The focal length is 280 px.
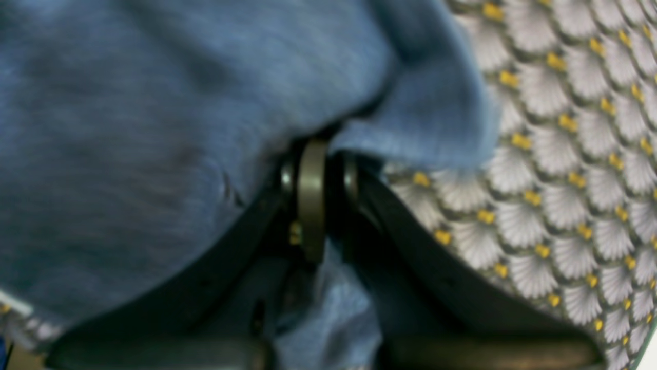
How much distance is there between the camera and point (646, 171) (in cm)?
14.1

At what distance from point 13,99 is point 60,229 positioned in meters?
0.046

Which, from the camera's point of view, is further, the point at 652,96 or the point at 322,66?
the point at 652,96

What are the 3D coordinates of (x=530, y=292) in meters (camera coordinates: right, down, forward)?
(0.101, 0.053, 0.140)

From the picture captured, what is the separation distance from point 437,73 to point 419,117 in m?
0.017

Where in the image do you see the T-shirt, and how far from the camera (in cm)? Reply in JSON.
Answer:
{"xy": [154, 128], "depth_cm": 9.6}

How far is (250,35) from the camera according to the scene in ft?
0.323

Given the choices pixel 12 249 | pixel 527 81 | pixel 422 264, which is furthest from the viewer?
pixel 527 81

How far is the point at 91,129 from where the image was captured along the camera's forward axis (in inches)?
3.81

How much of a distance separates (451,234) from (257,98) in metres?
0.101

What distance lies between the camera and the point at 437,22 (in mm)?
100

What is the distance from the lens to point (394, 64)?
0.104 meters

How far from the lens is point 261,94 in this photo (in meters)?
0.097

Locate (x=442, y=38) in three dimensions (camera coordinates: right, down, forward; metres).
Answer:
(0.040, -0.052, 0.099)

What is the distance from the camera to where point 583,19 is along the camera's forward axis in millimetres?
122

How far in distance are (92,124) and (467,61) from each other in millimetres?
135

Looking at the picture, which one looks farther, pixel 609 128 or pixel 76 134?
pixel 609 128

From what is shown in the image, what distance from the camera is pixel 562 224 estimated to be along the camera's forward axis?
137 mm
